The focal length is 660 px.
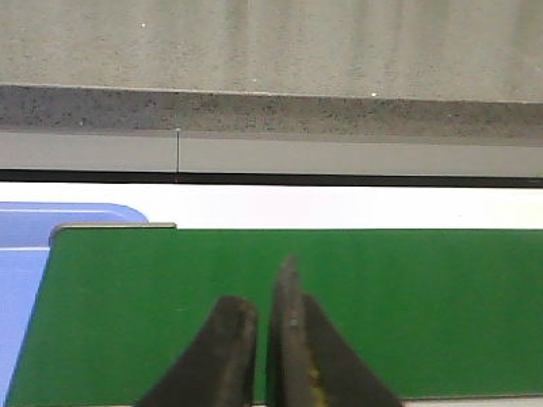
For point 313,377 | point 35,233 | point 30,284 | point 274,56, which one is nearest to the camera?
point 313,377

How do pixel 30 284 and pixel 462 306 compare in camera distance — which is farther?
pixel 30 284

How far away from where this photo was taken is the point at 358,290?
0.398 m

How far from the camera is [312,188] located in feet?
2.096

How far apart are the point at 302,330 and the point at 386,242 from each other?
1.157 feet

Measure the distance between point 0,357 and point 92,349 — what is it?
0.110 metres

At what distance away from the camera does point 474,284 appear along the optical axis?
0.411m

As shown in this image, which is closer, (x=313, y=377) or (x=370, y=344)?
(x=313, y=377)

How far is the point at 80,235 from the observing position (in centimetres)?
42.2

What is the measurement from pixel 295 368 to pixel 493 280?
355mm

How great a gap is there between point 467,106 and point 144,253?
0.351 m

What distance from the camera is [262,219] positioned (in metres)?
0.586

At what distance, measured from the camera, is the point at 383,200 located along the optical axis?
0.630 metres

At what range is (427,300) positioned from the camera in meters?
0.394

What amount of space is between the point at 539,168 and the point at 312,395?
639 millimetres

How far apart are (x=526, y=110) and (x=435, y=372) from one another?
0.363m

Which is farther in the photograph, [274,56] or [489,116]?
[274,56]

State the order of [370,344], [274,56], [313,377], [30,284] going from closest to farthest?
1. [313,377]
2. [370,344]
3. [30,284]
4. [274,56]

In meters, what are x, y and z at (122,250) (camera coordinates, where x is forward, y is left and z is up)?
(0.414, 0.093, -0.029)

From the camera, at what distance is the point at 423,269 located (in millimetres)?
420

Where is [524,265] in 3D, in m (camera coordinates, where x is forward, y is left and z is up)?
(0.432, -0.163, -0.040)

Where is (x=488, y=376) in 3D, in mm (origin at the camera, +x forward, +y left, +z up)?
(344, -111, -88)

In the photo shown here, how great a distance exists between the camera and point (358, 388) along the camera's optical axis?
81 millimetres
